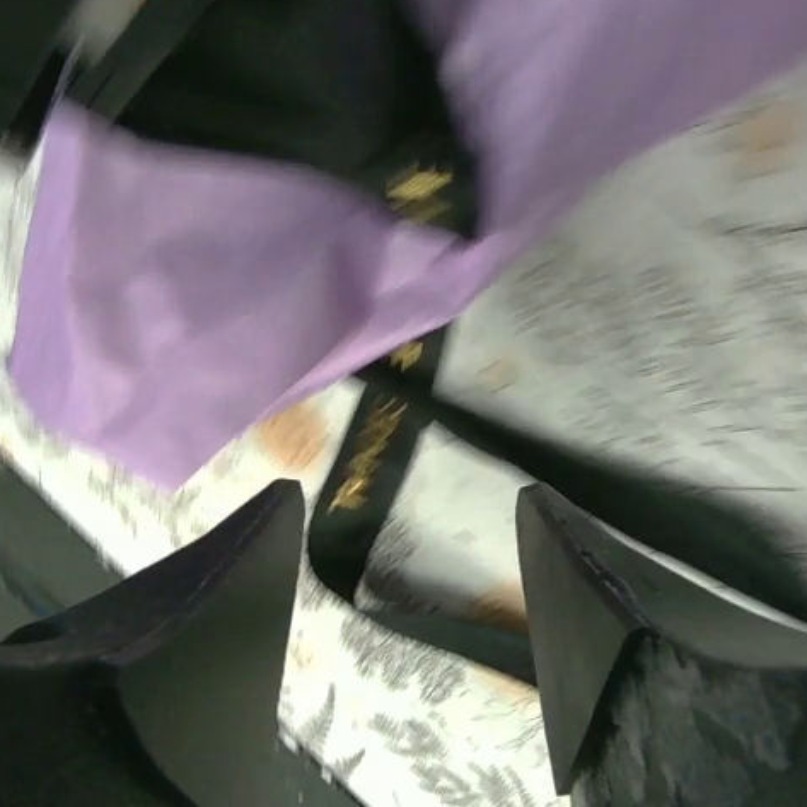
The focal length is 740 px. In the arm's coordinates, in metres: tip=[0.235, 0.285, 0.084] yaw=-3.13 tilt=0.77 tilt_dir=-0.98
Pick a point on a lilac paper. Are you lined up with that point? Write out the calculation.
Lilac paper: at (227, 278)
Where the gripper would land if lowered straight down: (538, 408)
Gap right in the picture ≈ -0.075 m
Gap up in the picture ≈ 0.039 m
Picture right, in the arm's axes = (cos(yaw), sin(yaw)) = (cos(-3.13), sin(-3.13)) = (-1.000, -0.012)
Picture up, in the arm's axes = (-sin(yaw), cos(yaw)) = (0.012, -1.000)
Move = gap right * picture right + gap up * picture up = -0.075 * (-1.000, -0.012) + 0.039 * (0.012, -1.000) = (0.075, -0.038) m
New position = tip + move = (0.235, 0.285) + (0.075, -0.038) = (0.310, 0.247) m
Length of the move = sqrt(0.075^2 + (-0.038)^2) = 0.084 m
Lined up (within 0.02 m)? 0.084 >= 0.02, so no
